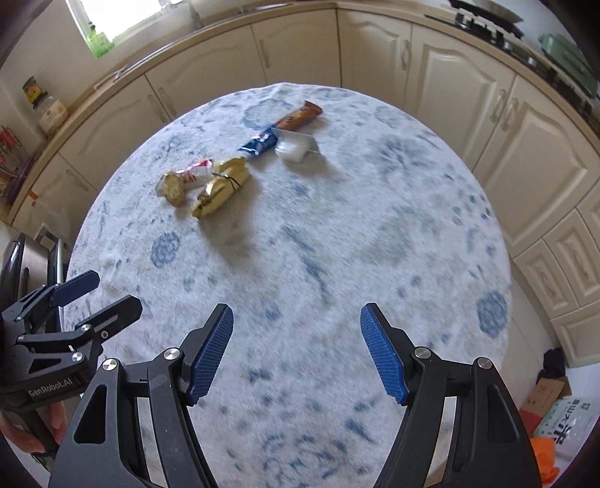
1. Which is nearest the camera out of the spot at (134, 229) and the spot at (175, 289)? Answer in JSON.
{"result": "spot at (175, 289)"}
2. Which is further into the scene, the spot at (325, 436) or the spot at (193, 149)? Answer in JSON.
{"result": "spot at (193, 149)"}
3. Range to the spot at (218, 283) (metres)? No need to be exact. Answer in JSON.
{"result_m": 0.18}
